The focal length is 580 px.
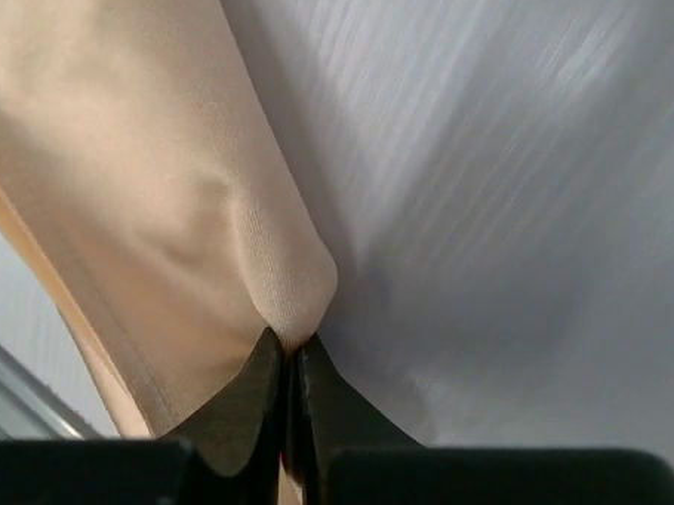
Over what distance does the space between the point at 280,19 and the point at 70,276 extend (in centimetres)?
9.2

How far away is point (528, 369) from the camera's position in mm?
126

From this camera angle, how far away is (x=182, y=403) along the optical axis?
0.526 feet

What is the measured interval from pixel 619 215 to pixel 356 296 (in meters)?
0.059

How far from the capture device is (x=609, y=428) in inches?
4.81

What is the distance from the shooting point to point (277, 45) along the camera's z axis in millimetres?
128

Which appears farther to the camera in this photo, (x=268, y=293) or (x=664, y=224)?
(x=268, y=293)

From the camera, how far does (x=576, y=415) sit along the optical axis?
0.124 m

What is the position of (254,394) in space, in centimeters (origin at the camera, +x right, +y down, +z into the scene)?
(-1.4, 2.4, 9.6)

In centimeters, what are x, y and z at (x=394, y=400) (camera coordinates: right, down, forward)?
(1.4, 3.7, 14.5)

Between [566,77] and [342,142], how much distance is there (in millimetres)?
46

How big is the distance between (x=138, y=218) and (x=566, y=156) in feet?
0.336

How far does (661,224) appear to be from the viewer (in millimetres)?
106

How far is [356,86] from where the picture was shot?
0.123 meters

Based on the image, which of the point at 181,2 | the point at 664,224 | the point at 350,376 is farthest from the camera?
the point at 350,376

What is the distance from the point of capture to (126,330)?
161 mm

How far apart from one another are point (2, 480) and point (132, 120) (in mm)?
123

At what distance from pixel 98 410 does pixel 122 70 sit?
0.131 meters

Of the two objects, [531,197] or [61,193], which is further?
[61,193]

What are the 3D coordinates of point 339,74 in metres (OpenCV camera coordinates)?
(0.000, -0.037, 0.123)

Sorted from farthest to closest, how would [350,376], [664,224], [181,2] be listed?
[350,376]
[181,2]
[664,224]

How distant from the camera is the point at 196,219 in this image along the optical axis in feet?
0.463
